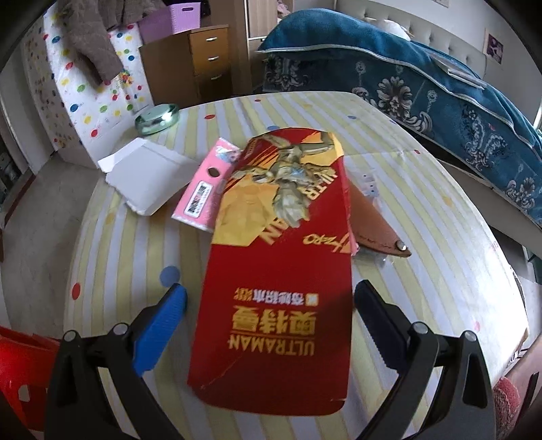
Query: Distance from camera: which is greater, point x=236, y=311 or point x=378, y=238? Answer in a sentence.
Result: It's point x=378, y=238.
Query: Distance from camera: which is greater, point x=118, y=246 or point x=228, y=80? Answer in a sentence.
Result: It's point x=228, y=80.
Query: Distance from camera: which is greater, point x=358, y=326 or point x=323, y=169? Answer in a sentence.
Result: It's point x=323, y=169.
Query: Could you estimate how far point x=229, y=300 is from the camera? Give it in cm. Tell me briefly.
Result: Estimated at 9.8 centimeters.
